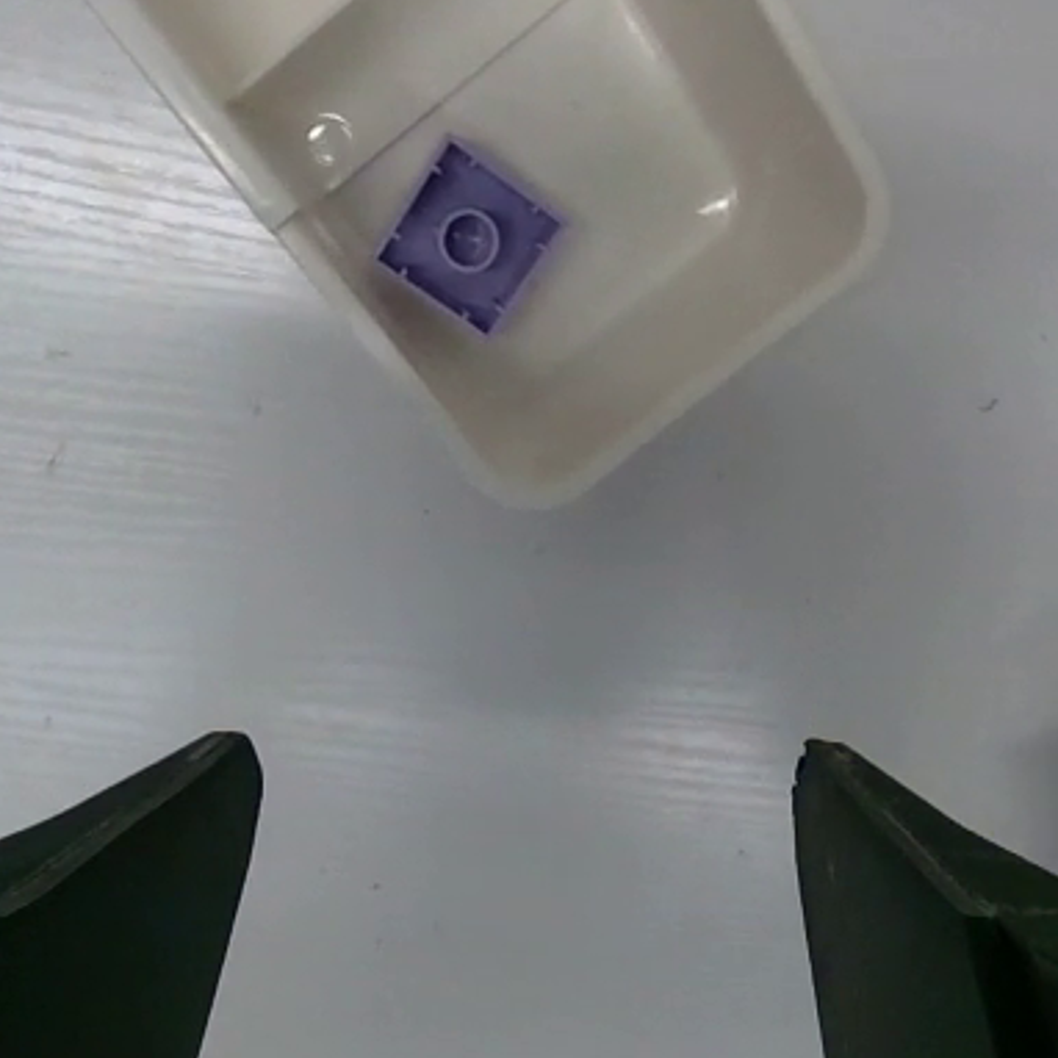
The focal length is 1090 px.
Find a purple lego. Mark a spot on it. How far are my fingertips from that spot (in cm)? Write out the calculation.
Where the fingertips would meet: at (506, 763), depth ~ 14.9 cm
Purple lego: at (469, 242), depth ~ 24.0 cm
Ahead = object depth - fingertip depth = 24.0 - 14.9 = 9.1 cm
Right of the fingertips ~ -1.2 cm
Down from the fingertips ~ -10.5 cm
Total distance = sqrt(ahead**2 + right**2 + down**2) = sqrt(9.1**2 + (-1.2)**2 + (-10.5)**2) = 13.9 cm
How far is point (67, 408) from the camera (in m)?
0.26
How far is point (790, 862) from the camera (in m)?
0.34
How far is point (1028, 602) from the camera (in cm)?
31.4
